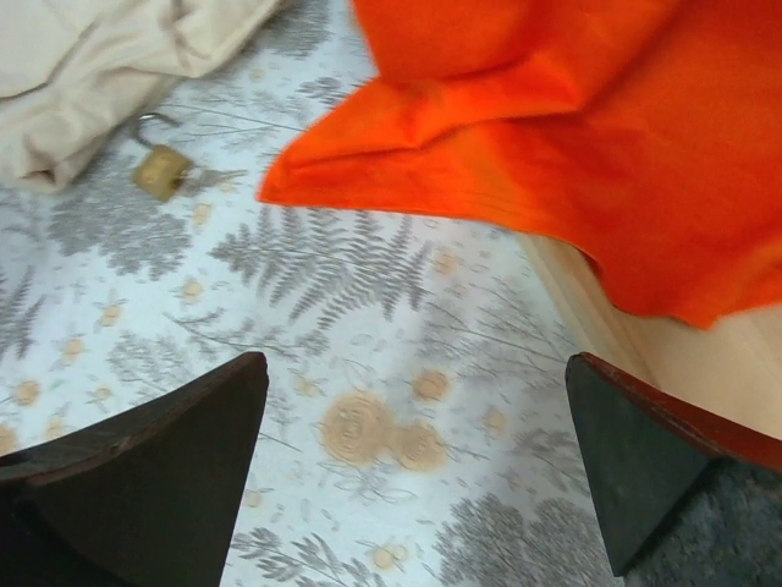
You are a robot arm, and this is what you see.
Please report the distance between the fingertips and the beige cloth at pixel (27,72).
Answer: 16.2 inches.
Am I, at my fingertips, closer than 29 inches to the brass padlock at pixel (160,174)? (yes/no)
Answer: Yes.
